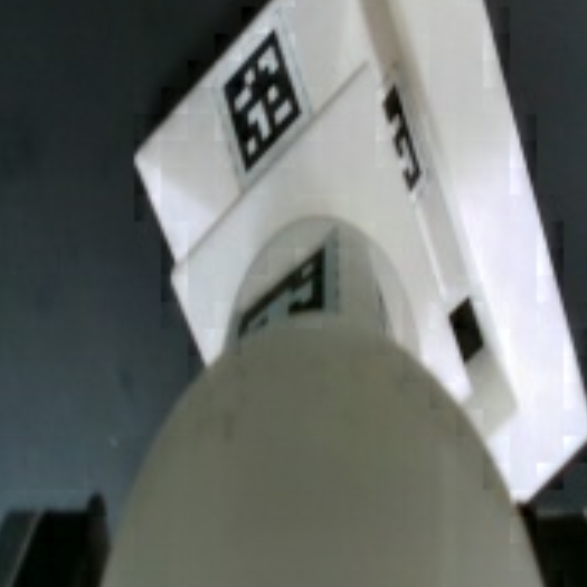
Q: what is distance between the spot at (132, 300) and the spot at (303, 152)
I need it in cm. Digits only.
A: 9.6
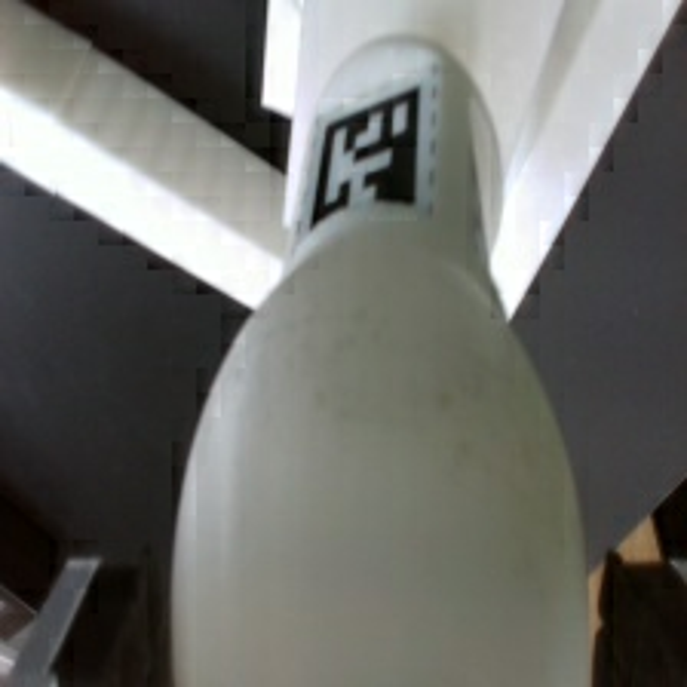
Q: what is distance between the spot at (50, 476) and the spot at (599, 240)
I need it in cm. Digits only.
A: 33.4
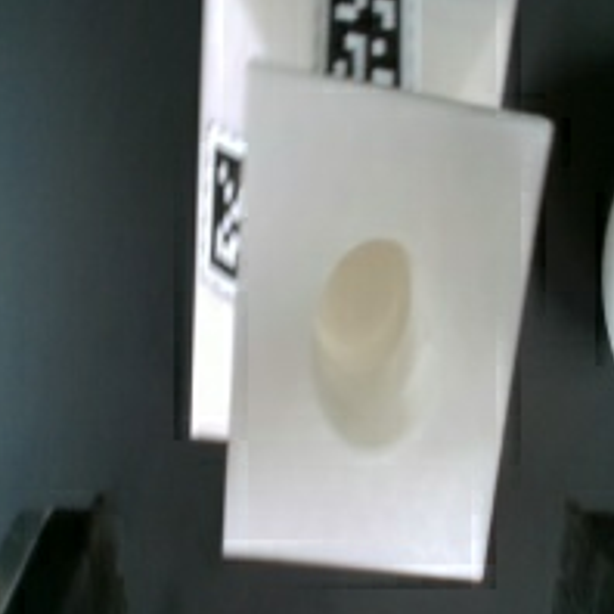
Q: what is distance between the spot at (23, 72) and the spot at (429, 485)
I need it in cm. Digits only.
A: 13.1
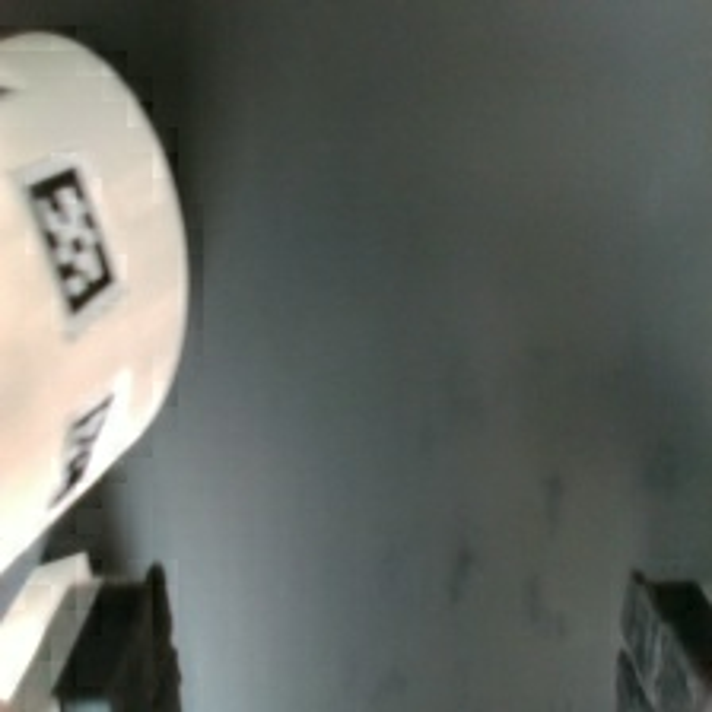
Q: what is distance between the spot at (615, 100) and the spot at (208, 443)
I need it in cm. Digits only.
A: 16.6
